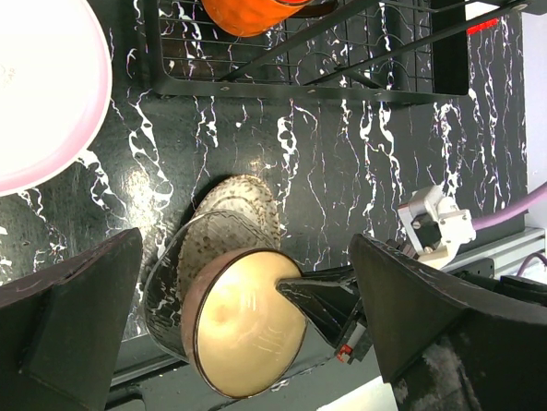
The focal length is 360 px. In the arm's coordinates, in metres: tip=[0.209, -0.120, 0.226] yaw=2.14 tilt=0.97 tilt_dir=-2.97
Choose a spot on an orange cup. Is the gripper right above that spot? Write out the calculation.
Orange cup: pixel (246, 0)
Spot straight below the gripper: (136, 211)
Error right in the picture: about 0.064 m
Error up in the picture: about 0.173 m
Picture right, in the arm's axes = (cos(yaw), sin(yaw)) = (cos(2.14), sin(2.14)) = (-0.539, 0.842)
Picture up, in the arm's axes = (-sin(yaw), cos(yaw)) = (-0.842, -0.539)
Move = error right * picture right + error up * picture up = 0.064 * (-0.539, 0.842) + 0.173 * (-0.842, -0.539) = (-0.180, -0.039) m
Goal = tip + move = (0.209, -0.120) + (-0.180, -0.039) = (0.029, -0.159) m
Distance to move = sqrt((-0.180)^2 + (-0.039)^2) = 0.184 m
Lined up (within 0.02 m)? 0.184 >= 0.02, so no
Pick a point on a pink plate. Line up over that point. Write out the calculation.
Pink plate: pixel (35, 74)
Spot straight below the gripper: (136, 211)
Error right in the picture: about -0.083 m
Error up in the picture: about 0.114 m
Picture right, in the arm's axes = (cos(yaw), sin(yaw)) = (cos(2.14), sin(2.14)) = (-0.539, 0.842)
Picture up, in the arm's axes = (-sin(yaw), cos(yaw)) = (-0.842, -0.539)
Move = error right * picture right + error up * picture up = -0.083 * (-0.539, 0.842) + 0.114 * (-0.842, -0.539) = (-0.051, -0.131) m
Goal = tip + move = (0.209, -0.120) + (-0.051, -0.131) = (0.158, -0.251) m
Distance to move = sqrt((-0.051)^2 + (-0.131)^2) = 0.141 m
Lined up already (within 0.02 m)? 0.141 >= 0.02, so no
